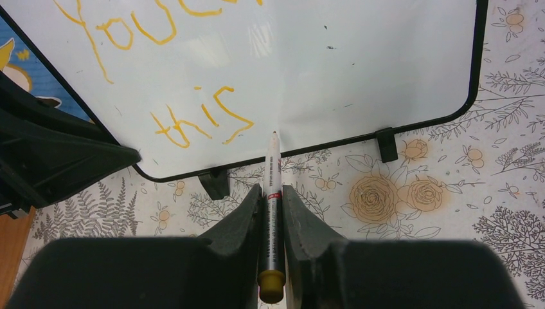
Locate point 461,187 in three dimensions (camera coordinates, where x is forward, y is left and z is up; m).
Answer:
(0.223, -0.151, -0.024)

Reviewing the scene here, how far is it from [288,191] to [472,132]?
0.626 feet

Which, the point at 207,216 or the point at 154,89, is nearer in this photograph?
the point at 154,89

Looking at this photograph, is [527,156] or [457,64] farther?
[527,156]

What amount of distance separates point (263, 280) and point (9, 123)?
0.217 meters

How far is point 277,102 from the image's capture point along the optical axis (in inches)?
8.39

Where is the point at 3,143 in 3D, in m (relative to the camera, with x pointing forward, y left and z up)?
(0.193, 0.191, 0.010)

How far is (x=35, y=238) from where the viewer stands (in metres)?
0.341

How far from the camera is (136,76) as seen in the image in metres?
0.209

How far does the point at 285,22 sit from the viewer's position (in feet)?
0.577

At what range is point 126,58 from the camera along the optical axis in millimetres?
200

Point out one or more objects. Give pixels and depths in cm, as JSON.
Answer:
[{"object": "marker", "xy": [272, 174], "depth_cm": 15.7}]

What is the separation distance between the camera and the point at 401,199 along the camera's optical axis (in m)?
0.234

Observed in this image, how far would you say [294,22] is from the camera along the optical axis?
175 mm

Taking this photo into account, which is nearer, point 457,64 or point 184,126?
point 457,64

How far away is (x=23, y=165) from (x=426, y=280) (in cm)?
27.4

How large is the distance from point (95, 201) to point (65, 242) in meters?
0.352

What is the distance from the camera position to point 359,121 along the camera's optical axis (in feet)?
0.718
